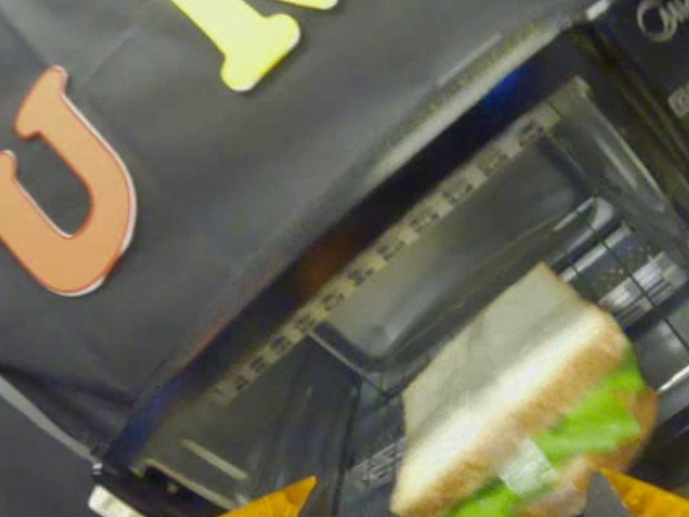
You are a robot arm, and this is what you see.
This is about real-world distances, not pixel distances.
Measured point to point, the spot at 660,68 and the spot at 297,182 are 52.8 centimeters apart.
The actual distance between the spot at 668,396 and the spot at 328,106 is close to 49.6 centimeters.
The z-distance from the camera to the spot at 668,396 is 20.6 centimeters.
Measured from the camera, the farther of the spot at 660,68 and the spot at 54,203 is the spot at 54,203.
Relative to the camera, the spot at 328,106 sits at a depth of 57.9 centimeters.
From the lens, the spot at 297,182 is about 62.0 centimeters away.
